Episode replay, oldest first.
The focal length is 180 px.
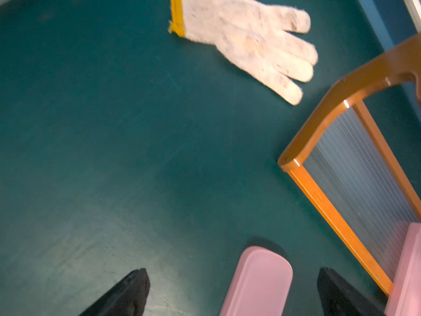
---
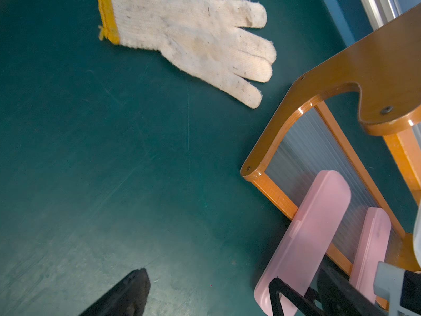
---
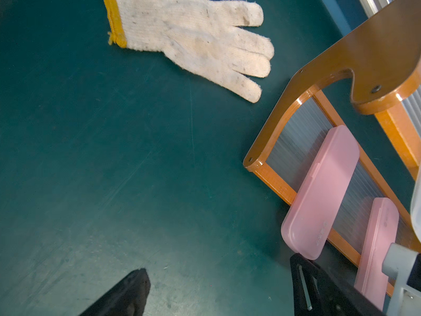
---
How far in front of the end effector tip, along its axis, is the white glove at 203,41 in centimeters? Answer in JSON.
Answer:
{"estimate_cm": 19.7}
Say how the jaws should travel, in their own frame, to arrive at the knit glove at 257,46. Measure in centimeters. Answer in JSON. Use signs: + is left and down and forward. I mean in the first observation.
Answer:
{"left_cm": -3.1, "down_cm": -12.0, "forward_cm": 21.0}
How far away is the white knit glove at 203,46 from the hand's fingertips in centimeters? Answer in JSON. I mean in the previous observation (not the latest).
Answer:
{"estimate_cm": 21.8}
